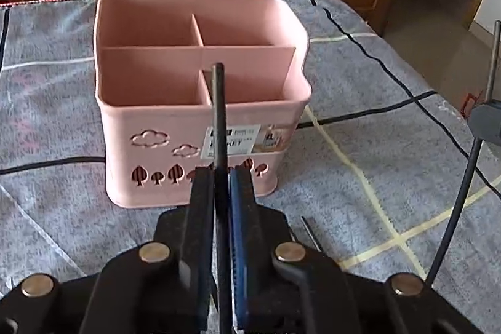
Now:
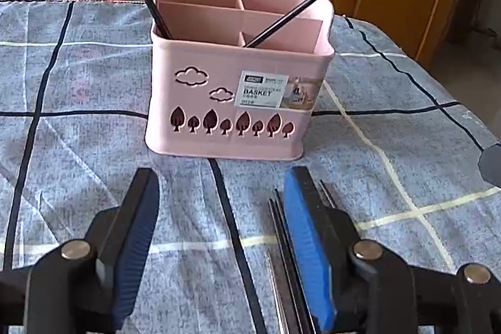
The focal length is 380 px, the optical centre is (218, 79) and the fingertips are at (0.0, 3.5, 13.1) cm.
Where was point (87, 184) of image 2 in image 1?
[56, 263]
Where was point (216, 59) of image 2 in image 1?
[177, 121]
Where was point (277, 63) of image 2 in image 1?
[247, 114]
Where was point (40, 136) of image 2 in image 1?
out of view
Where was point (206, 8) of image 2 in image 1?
[158, 50]
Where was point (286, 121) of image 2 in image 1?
[259, 163]
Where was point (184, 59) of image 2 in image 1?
[140, 123]
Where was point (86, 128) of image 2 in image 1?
[41, 187]
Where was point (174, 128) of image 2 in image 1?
[137, 183]
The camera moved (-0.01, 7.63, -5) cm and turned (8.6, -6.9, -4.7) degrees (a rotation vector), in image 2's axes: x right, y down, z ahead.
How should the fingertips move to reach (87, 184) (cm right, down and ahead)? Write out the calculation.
Match in image 1: (56, 263)
Lens distortion: too large to triangulate
Depth by eye ~ 27.4 cm
Right of the camera ~ -10.2 cm
Down from the camera ~ 8.1 cm
From the fingertips = (right, down, depth) - fingertips = (-10.2, 8.1, 27.4) - (0.0, 3.5, 13.1) = (-10.2, 4.6, 14.3) cm
Would the fingertips close on that exact spot? no
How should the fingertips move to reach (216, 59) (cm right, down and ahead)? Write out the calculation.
Match in image 1: (177, 121)
Lens distortion: small
Without the rotation = (177, 121) rotated by (-8.6, 6.9, 4.7) degrees = (217, 178)
Shift in y = 178 - 59 = 119 px
Pixels from centre = 178 - 79 = 99 px
Depth = (focal length * move down - pixels from centre * move ahead) / shift = (380 * 7.63 - 99 * (-5)) / 119 = (2899.4 - (-495)) / 119 = 3394.4 / 119 = 28.5 cm
Right of the camera = (x - centre x) * depth / focal length = (216 - 218) * 28.5 / 380 = -0.1 cm
Down from the camera = (y - centre y) * depth / focal length = (59 - 79) * 28.5 / 380 = -1.5 cm
From the fingertips = (right, down, depth) - fingertips = (-0.1, -1.5, 28.5) - (0.0, 3.5, 13.1) = (-0.1, -5.0, 15.4) cm
Would the fingertips close on that exact spot? no
